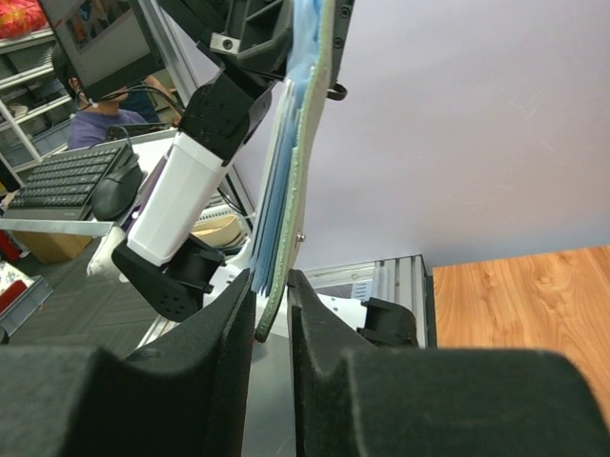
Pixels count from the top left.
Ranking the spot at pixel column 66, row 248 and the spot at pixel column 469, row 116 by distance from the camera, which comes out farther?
The spot at pixel column 66, row 248
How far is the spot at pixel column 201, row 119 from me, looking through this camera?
About 35.4 cm
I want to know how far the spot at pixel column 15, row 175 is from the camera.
About 371.4 cm
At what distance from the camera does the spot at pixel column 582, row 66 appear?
About 57.1 cm
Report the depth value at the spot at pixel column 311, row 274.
About 86.1 cm
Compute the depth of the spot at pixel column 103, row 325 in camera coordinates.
About 255.3 cm
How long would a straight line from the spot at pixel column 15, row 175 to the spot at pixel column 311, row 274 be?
About 399.7 cm
